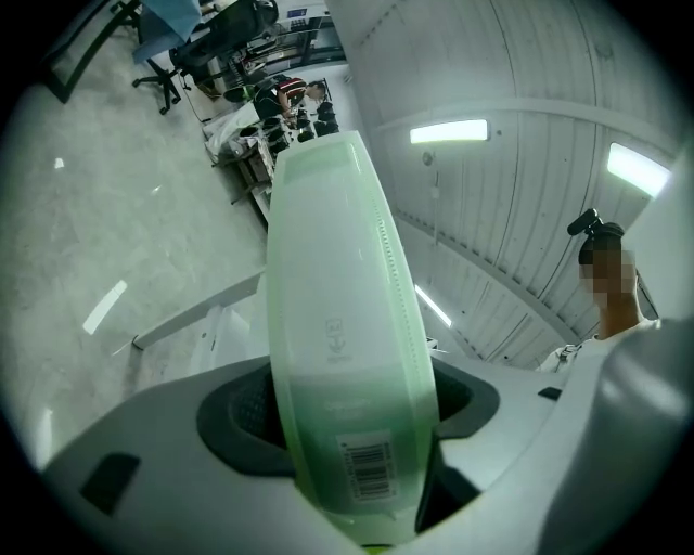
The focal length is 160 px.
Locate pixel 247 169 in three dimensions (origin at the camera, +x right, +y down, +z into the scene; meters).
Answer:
(-1.397, -1.417, 1.798)

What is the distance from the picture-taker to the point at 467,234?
7.046 feet

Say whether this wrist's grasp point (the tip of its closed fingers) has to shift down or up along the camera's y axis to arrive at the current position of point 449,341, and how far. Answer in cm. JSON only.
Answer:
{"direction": "down", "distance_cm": 179.6}

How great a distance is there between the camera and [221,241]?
54.33 inches

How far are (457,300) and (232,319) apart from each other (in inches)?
144.13

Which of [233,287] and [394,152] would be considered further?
[394,152]

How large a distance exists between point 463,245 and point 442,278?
1065 mm

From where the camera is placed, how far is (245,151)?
1502 millimetres

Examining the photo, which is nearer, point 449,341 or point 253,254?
point 253,254

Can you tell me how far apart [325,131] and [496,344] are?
183.40 inches

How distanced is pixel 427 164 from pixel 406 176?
127.8 cm

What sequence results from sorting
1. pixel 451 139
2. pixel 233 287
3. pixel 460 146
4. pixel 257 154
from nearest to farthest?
1. pixel 233 287
2. pixel 451 139
3. pixel 460 146
4. pixel 257 154

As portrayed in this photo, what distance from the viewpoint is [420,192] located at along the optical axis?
9.159ft

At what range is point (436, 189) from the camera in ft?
6.578

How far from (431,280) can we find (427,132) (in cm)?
307.9

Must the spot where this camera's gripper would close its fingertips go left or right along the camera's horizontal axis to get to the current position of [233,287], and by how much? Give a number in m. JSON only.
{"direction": "left", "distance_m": 0.292}

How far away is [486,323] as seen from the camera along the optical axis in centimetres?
234.9

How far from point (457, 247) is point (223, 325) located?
291.3 cm

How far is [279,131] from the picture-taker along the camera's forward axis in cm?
190.6

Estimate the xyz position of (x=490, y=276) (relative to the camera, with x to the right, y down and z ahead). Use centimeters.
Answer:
(187.5, 4.8, 180.0)

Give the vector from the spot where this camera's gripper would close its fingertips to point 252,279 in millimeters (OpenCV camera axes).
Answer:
(-236, -40, 238)

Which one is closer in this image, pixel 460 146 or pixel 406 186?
pixel 460 146

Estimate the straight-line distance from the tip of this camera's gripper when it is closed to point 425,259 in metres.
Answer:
3.951

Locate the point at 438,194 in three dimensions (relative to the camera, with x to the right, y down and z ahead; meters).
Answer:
(1.249, -1.120, 2.029)

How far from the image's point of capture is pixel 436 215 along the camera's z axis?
7.911ft

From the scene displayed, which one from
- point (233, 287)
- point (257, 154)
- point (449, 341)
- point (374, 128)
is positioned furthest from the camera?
point (449, 341)

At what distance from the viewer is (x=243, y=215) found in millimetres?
2064
